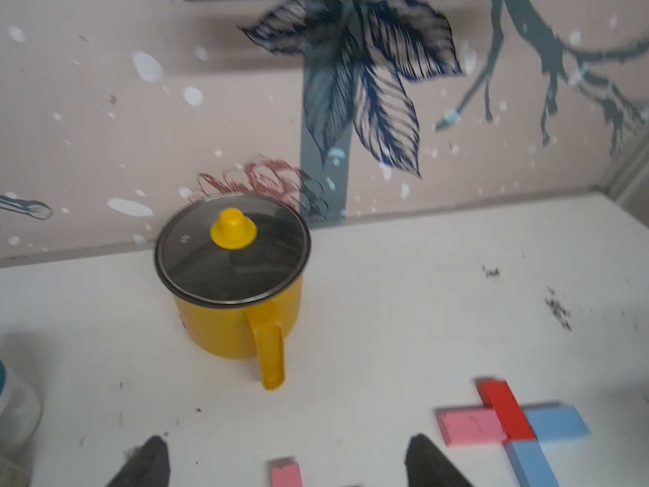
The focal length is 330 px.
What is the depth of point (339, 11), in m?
0.415
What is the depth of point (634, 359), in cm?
41.8
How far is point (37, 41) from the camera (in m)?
0.375
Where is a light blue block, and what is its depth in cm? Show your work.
Pixel: (557, 423)
Edges: (530, 425), (583, 421)
Size in the image = √((583 - 530)² + (425 - 421)²) = 53 px
Real size ≈ 5.9 cm
Depth = focal length · real size / size in the image = 330 · 5.9 / 53 = 36.7 cm
